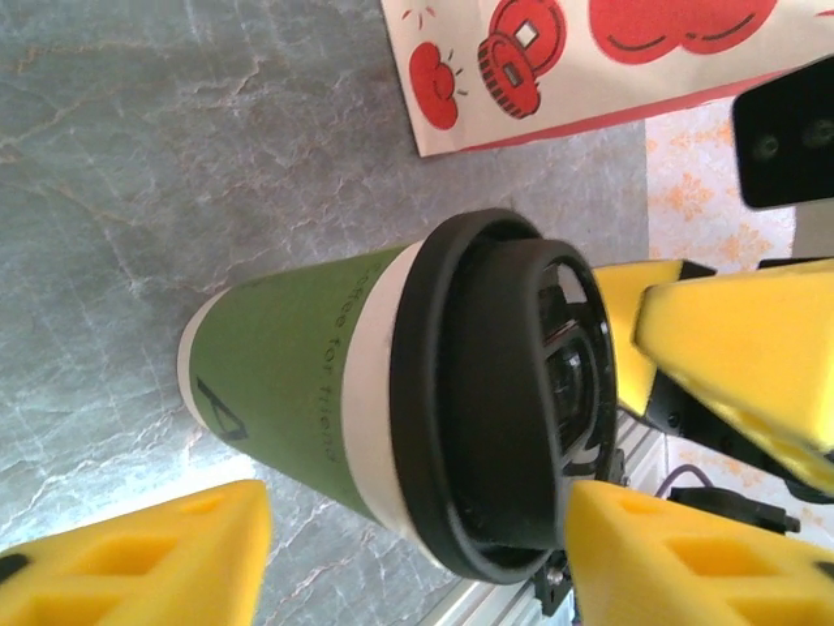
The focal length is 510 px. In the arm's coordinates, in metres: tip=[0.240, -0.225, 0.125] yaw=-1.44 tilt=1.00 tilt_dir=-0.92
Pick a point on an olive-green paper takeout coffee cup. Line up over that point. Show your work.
Olive-green paper takeout coffee cup: at (383, 377)
Going straight down, the gripper lands at: (417, 504)
Error right in the image ~ 0.000 m
Error up in the image ~ 0.023 m
Image right, in the arm's axes = (cos(yaw), sin(yaw)) = (cos(-1.44), sin(-1.44)) = (0.130, -0.991)
Image up, in the arm's axes = (-sin(yaw), cos(yaw)) = (0.991, 0.130)
Move = error right * image right + error up * image up = 0.000 * (0.130, -0.991) + 0.023 * (0.991, 0.130) = (0.023, 0.003) m
Goal = tip + move = (0.240, -0.225) + (0.023, 0.003) = (0.263, -0.222) m
Length of the move = sqrt(0.023**2 + 0.003**2) = 0.023 m
Lined up before the move (within 0.02 m)? 0.023 >= 0.02, so no
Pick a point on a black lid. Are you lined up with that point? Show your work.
Black lid: at (502, 365)
Going straight down, the gripper lands at: (417, 504)
Error right in the image ~ 0.010 m
Error up in the image ~ 0.026 m
Image right, in the arm's axes = (cos(yaw), sin(yaw)) = (cos(-1.44), sin(-1.44)) = (0.130, -0.991)
Image up, in the arm's axes = (-sin(yaw), cos(yaw)) = (0.991, 0.130)
Move = error right * image right + error up * image up = 0.010 * (0.130, -0.991) + 0.026 * (0.991, 0.130) = (0.027, -0.007) m
Goal = tip + move = (0.240, -0.225) + (0.027, -0.007) = (0.267, -0.232) m
Length of the move = sqrt(0.027**2 + (-0.007)**2) = 0.028 m
Lined up (within 0.02 m)? 0.028 >= 0.02, so no
